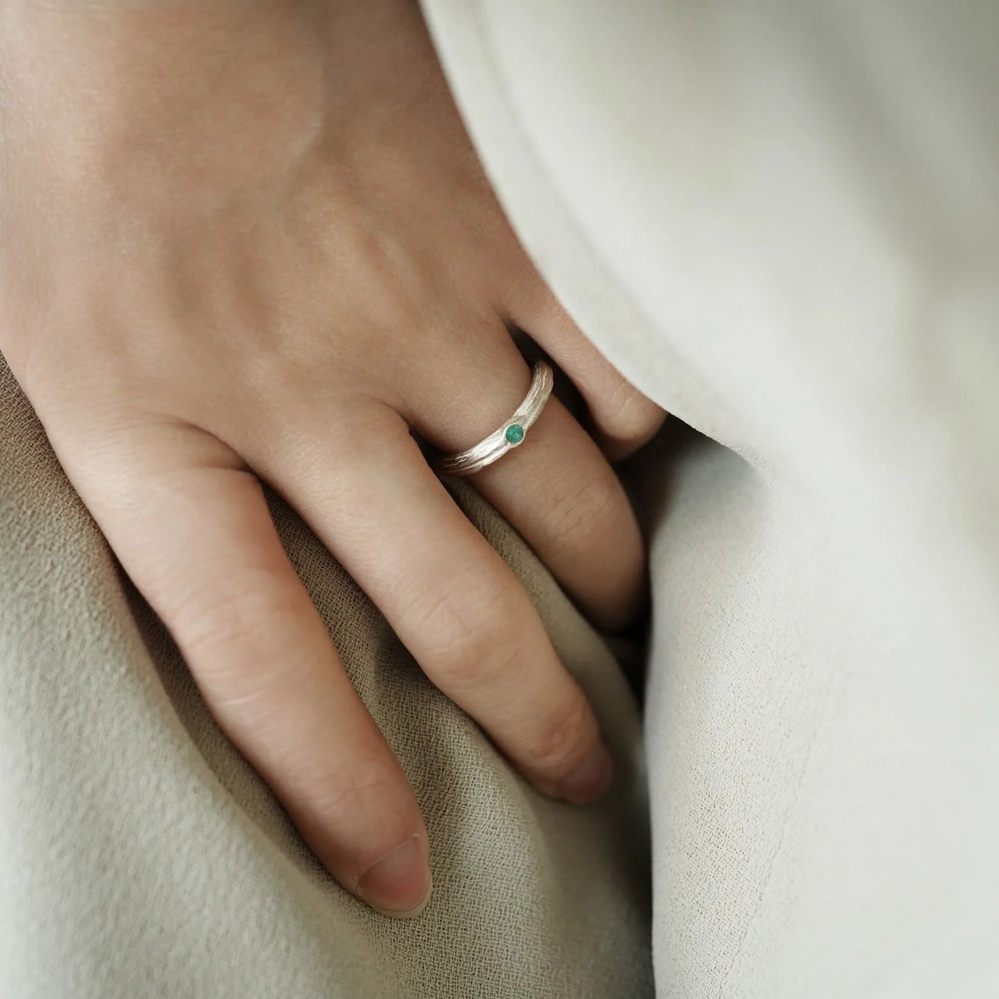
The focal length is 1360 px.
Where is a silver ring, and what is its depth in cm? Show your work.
Location: (507, 430)
Endpoints: (458, 475), (554, 376)
Apparent size = sqrt((554 - 458)^2 + (475 - 376)^2) = 138 px
Actual size: about 1.8 cm
Distance from the camera = focal length * actual size / apparent size = 1360 * 1.8 / 138 = 17.7 cm
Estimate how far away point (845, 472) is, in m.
0.15
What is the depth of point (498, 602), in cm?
17.2
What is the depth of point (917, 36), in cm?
14.4
